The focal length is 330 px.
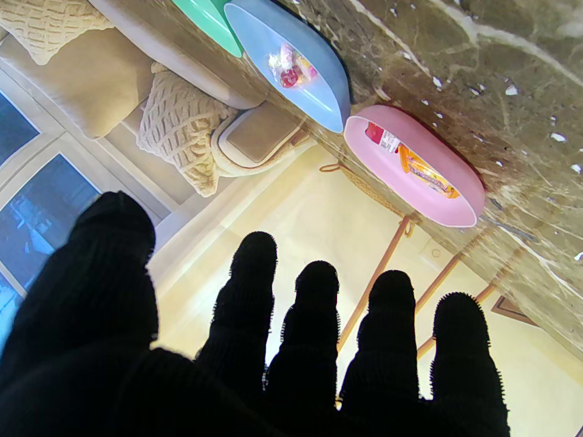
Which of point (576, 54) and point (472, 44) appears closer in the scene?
point (576, 54)

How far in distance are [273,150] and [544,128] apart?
48.0 cm

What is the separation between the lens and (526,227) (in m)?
0.26

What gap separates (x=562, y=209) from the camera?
0.20m

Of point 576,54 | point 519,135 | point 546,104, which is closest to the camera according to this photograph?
point 576,54

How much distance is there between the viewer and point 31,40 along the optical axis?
2.213 ft

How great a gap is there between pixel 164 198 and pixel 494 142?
50.8cm

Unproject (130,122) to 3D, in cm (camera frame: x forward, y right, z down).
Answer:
(61.5, -30.6, -18.1)

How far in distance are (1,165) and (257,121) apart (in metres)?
0.48

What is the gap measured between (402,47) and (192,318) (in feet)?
1.67

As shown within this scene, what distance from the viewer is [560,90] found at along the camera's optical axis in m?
0.14

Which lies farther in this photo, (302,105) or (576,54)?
(302,105)

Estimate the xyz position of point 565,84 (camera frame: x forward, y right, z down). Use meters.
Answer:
(0.131, 0.105, -0.052)

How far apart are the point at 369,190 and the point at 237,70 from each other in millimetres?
314

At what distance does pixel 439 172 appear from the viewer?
236 mm

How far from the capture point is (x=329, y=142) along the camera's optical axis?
0.53 metres

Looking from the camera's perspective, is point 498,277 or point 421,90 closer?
point 421,90

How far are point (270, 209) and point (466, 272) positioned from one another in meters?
0.34

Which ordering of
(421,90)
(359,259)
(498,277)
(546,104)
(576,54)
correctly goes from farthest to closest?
(359,259) → (498,277) → (421,90) → (546,104) → (576,54)

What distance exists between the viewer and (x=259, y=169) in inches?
23.50

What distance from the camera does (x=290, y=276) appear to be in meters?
0.60

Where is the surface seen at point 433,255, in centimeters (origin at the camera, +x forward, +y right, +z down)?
(57.5, 24.0, 6.4)

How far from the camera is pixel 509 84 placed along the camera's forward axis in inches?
6.00
